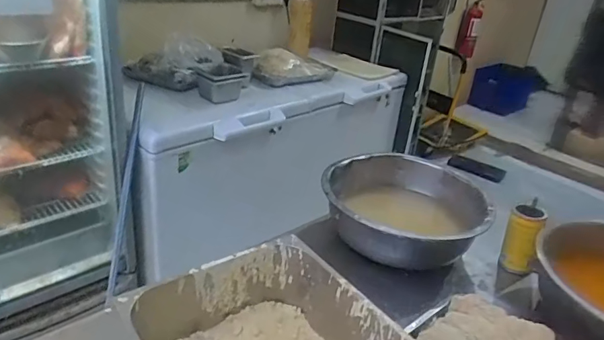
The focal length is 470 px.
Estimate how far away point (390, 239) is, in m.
1.009
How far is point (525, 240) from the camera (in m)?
0.996
